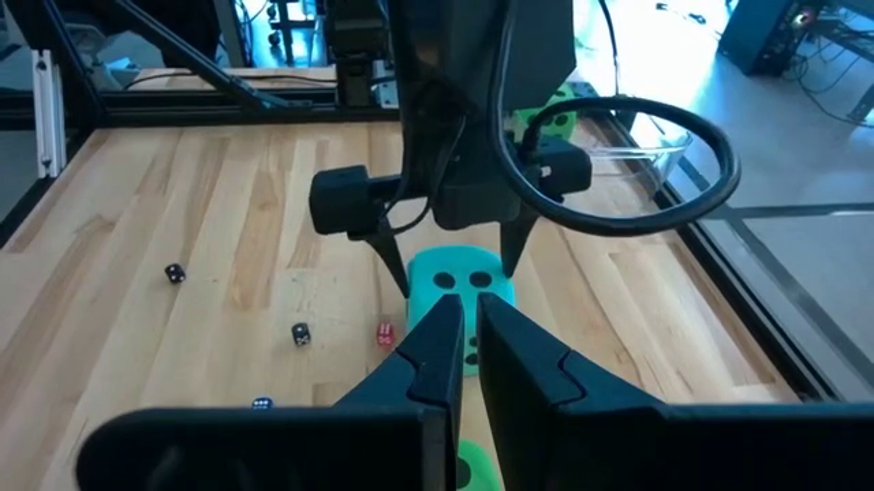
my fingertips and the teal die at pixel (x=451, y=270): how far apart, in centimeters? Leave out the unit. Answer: 24.5
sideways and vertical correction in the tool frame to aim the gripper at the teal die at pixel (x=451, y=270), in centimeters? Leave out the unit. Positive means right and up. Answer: 0.3, -9.0
